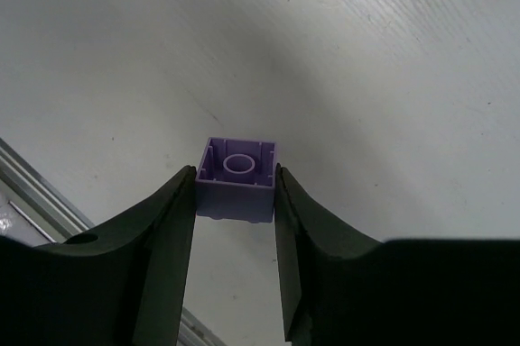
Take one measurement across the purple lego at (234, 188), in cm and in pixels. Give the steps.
Physical size ≈ 3.5 cm
Edges: (232, 218), (239, 139)
Size in the image = √((239 - 232)² + (218 - 139)²) = 79 px
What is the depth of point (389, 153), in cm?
24.0
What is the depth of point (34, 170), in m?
0.303
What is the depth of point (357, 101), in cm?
23.1
